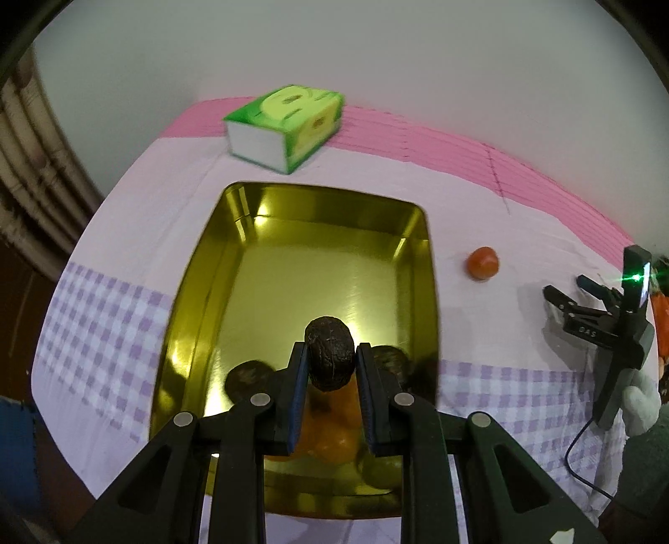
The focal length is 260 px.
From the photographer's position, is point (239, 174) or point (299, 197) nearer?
point (299, 197)

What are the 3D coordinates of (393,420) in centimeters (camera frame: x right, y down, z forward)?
(1.9, 4.2, 7.1)

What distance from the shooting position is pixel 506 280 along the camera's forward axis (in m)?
0.237

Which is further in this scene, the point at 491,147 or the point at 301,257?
the point at 491,147

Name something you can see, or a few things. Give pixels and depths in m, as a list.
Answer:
- open gold tin (200, 301): 0.184 m
- small red tomato (482, 263): 0.217 m
- green tissue pack (289, 125): 0.227 m

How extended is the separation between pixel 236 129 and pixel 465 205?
0.953 feet

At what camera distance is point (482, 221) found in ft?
0.886

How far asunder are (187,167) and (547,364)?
49.5 centimetres

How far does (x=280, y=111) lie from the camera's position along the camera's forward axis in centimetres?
23.4

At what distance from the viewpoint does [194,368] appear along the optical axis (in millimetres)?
173

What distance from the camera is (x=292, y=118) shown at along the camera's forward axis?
0.231 metres

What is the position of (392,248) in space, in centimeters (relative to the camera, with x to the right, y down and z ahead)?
(5.7, -3.5, 23.8)

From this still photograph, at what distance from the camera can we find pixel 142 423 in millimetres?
147

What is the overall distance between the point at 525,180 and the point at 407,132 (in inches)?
8.99

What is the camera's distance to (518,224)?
0.277 meters

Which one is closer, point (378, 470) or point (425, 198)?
point (378, 470)

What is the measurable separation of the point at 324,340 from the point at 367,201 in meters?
0.139

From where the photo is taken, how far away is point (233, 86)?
0.352m
